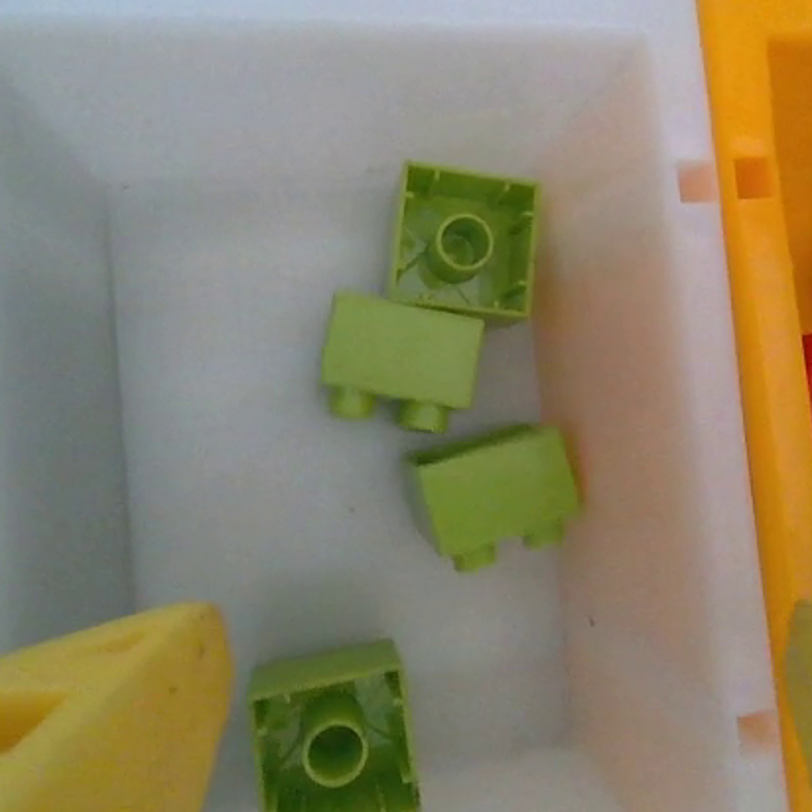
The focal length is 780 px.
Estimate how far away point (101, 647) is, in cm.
7.8
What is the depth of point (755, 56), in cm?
12.9
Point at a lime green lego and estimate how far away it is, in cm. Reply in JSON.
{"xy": [334, 745], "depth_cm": 16.0}
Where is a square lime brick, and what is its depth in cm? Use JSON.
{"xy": [389, 351], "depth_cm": 15.6}
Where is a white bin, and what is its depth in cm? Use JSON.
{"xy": [140, 158], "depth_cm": 15.7}
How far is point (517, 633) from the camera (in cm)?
19.1
